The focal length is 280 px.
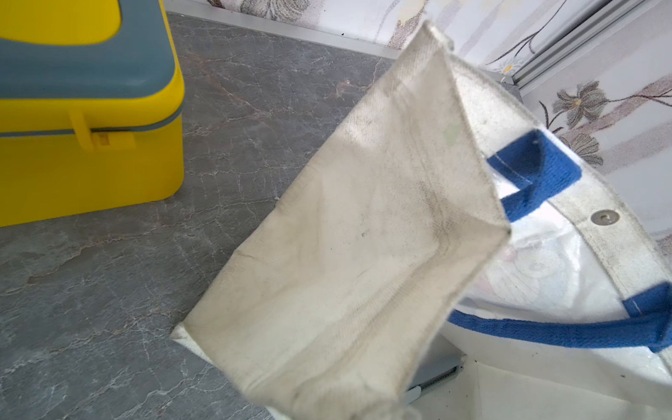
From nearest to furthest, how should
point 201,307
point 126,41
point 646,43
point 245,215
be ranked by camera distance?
point 126,41 < point 201,307 < point 245,215 < point 646,43

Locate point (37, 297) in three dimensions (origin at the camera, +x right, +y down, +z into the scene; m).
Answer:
(-0.192, 0.053, 0.208)

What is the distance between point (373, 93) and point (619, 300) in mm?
191

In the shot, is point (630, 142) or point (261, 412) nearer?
point (261, 412)

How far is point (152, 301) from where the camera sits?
233mm

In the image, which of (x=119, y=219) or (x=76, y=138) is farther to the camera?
(x=119, y=219)

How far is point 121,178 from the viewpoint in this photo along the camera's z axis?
197 millimetres

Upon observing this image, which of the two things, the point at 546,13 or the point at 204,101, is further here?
the point at 546,13

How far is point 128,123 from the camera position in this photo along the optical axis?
148 millimetres

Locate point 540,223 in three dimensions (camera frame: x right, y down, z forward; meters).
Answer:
(0.118, 0.007, 0.151)

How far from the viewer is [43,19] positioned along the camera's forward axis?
0.419 feet

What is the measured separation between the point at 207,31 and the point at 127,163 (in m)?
0.175

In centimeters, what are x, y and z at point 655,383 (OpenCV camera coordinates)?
(21.2, 10.8, 16.4)

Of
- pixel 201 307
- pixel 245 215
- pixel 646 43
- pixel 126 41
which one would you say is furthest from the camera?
pixel 646 43

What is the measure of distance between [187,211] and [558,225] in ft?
0.891

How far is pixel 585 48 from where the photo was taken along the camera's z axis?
0.532 meters

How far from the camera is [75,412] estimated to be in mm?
206

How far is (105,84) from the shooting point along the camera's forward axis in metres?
0.133

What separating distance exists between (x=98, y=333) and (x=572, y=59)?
851 mm

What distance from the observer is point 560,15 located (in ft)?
1.679

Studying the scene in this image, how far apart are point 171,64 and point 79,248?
15.4 cm

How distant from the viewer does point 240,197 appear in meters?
0.275

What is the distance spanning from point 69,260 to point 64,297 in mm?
23
